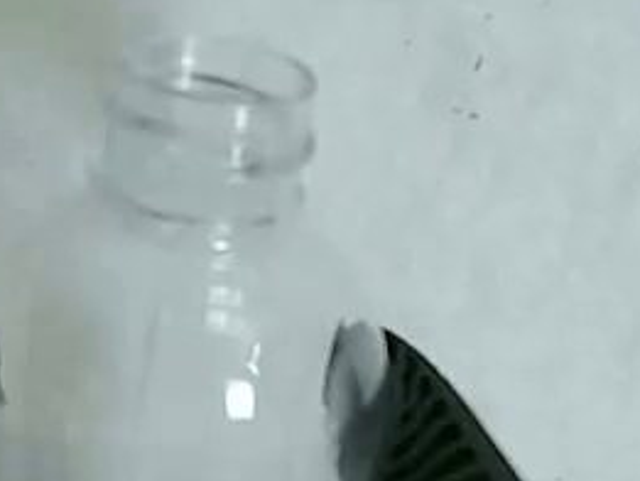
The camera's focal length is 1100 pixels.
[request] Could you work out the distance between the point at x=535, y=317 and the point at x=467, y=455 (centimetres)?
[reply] ~7.5 centimetres
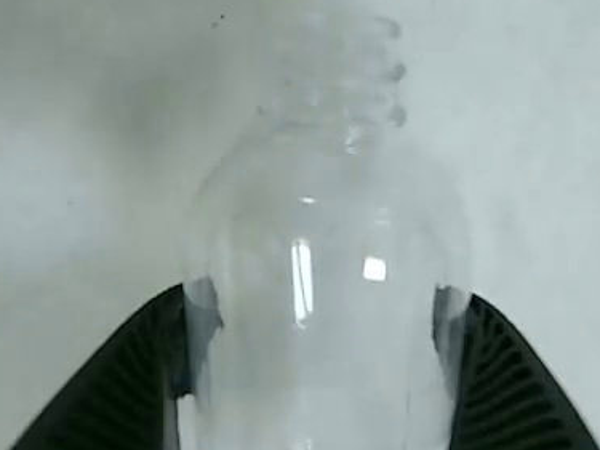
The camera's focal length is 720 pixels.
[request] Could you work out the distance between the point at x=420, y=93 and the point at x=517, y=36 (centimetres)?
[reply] ~2.1 centimetres
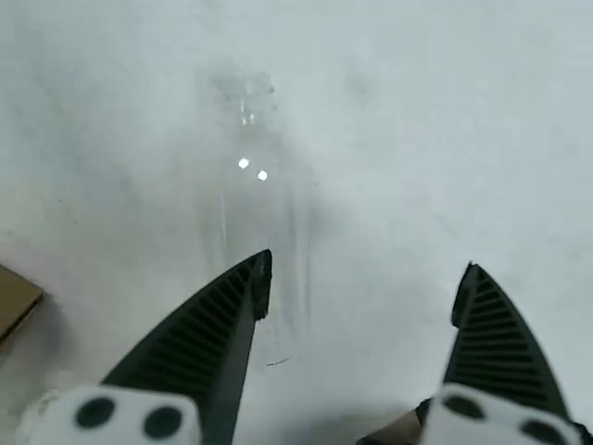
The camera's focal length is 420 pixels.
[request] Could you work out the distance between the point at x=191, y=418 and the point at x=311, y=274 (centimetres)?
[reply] ~13.3 centimetres
